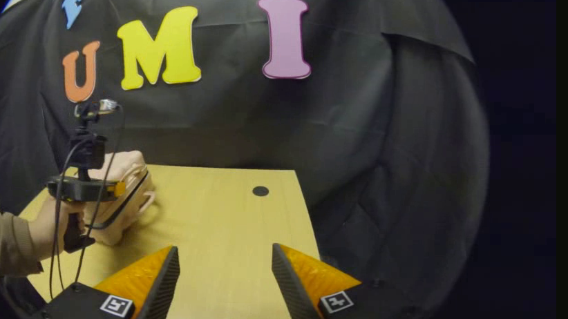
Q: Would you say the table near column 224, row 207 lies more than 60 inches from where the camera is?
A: No.
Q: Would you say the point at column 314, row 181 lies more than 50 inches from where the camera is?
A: No.
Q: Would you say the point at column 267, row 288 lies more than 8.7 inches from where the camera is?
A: Yes.
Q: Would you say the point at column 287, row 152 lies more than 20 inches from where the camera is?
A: Yes.
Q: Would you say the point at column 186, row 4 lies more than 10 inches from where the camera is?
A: Yes.
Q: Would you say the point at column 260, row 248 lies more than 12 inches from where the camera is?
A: Yes.
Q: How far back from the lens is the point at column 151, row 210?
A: 24.1 inches.
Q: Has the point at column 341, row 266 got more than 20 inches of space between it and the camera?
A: Yes.
